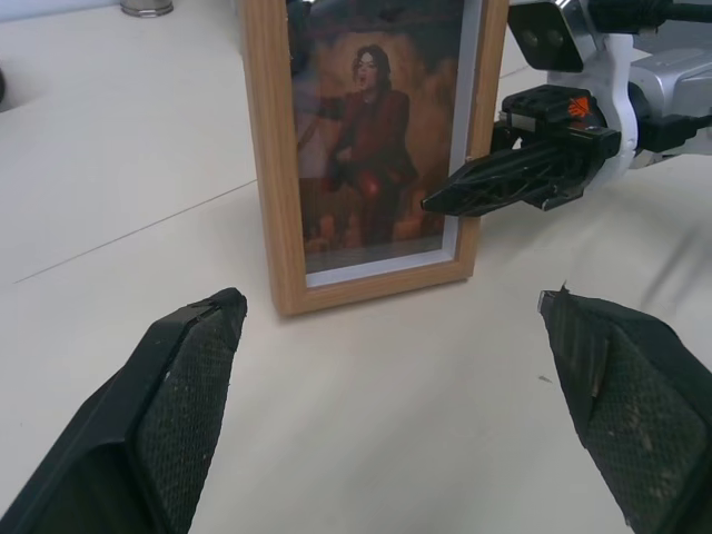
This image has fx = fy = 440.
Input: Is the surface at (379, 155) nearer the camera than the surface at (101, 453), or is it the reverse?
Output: the surface at (101, 453)
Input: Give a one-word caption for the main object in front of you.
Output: Portrait
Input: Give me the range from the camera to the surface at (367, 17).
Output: 17.9 cm
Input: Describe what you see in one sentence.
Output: A wood-framed picture of a person in dark red clothing stands on a white surface, with another robot arm's black gripper beside it and my own dark gripper fingers in the foreground.
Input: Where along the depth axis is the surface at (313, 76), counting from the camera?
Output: 18.3 cm
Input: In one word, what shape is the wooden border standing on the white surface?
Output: Rectangular
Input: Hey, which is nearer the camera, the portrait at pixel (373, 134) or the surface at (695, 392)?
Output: the surface at (695, 392)
